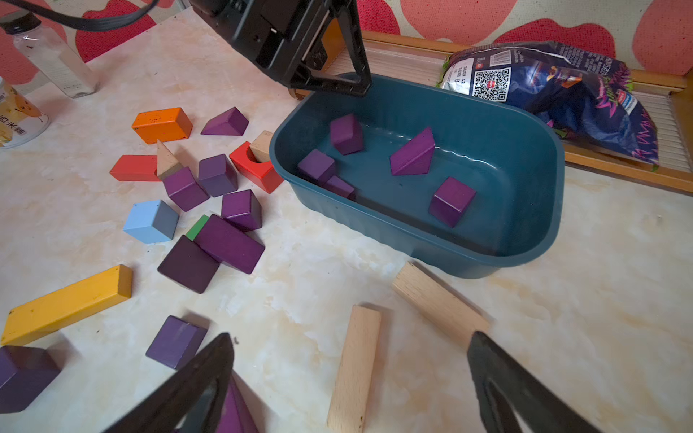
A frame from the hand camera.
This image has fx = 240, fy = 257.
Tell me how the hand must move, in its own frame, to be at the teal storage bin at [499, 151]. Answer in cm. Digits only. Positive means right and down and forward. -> (+16.0, -2.2, +19.8)
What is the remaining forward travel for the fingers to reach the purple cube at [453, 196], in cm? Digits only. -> 14.6
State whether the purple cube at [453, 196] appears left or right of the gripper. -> right
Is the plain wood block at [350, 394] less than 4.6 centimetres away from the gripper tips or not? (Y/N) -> N
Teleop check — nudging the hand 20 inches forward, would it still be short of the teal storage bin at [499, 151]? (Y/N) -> N
